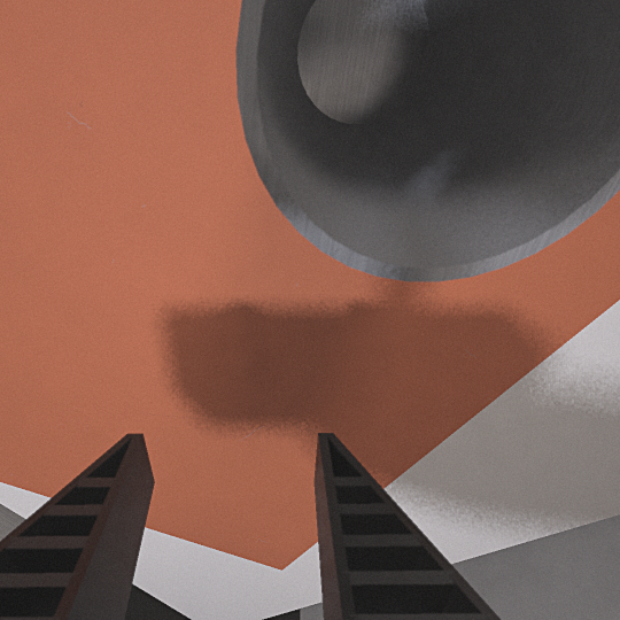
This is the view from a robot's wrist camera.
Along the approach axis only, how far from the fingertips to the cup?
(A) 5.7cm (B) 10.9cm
A
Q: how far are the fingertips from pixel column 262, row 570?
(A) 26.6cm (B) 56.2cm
A
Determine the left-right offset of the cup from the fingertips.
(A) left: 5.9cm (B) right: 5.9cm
B
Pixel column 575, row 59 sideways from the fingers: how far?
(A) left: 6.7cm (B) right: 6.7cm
B
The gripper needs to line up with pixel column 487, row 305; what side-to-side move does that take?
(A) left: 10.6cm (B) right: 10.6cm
B
